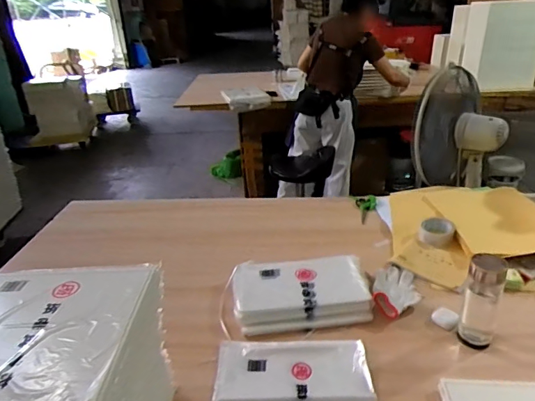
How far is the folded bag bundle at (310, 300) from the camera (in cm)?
103.1
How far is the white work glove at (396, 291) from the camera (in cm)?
105.4
